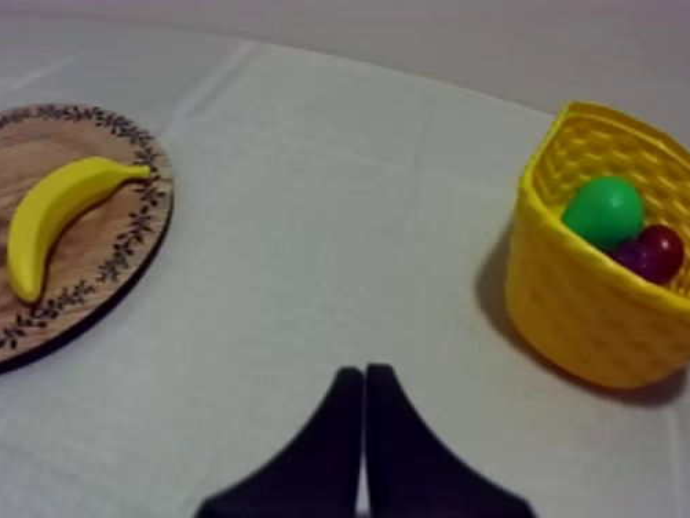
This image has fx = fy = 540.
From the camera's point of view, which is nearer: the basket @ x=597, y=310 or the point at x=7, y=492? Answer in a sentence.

Between the point at x=7, y=492 and the basket @ x=597, y=310, the nearer to the camera turns out to be the point at x=7, y=492.

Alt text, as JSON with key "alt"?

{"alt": "A banana on a patterned round wooden board and a yellow basket of colourful items on a white cloth, with a dark gripper in front"}

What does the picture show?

A dark gripper points over a white cloth, with a banana on a round wooden board to the left and a yellow basket holding green, red and purple objects to the right.

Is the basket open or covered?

The basket is open at the top.

